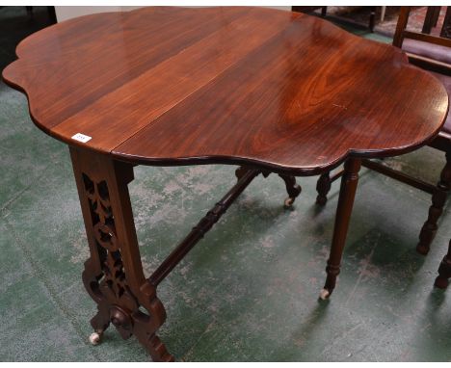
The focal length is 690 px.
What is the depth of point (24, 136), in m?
3.35
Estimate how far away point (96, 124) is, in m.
1.93
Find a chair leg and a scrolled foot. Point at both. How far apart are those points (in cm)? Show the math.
Chair leg: at (323, 188), depth ≈ 282.1 cm
Scrolled foot: at (290, 190), depth ≈ 283.8 cm
Offset in the image plane ≈ 13.3 cm
Depth offset = 283.8 - 282.1 = 1.7 cm
Straight-line distance = sqrt(offset in the image plane^2 + depth offset^2) = sqrt(13.3^2 + 1.7^2) = 13.4 cm
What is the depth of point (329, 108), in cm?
202.6
